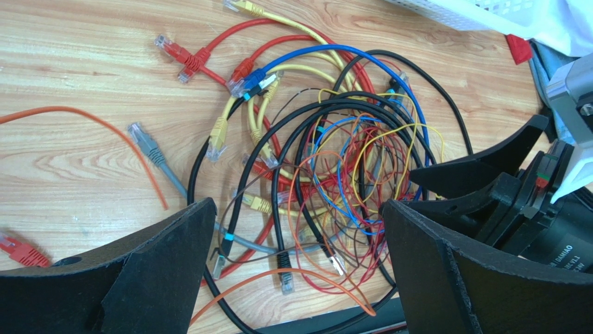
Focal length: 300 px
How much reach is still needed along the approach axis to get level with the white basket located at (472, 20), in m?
0.289 m
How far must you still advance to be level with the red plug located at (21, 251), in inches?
0.6 in
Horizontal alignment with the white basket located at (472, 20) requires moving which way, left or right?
right
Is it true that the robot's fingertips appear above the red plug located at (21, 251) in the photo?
yes
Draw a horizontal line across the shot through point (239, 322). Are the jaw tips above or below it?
above
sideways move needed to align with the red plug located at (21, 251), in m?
left by 0.214 m
